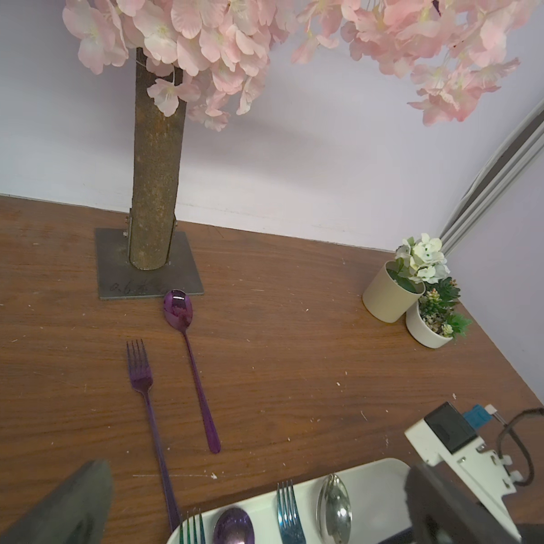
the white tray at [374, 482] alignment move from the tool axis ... 15.0cm right, then 28.2cm down.
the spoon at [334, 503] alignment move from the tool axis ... 8.5cm right, then 24.8cm down.
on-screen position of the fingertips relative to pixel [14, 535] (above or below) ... Above.
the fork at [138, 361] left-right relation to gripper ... Left.
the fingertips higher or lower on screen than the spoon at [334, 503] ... Higher.
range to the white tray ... 38.6cm.
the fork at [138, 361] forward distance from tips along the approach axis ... 24.6cm.
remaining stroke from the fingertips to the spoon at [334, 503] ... 13.8cm.
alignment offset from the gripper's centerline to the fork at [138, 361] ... 14.7cm left, then 15.5cm down.
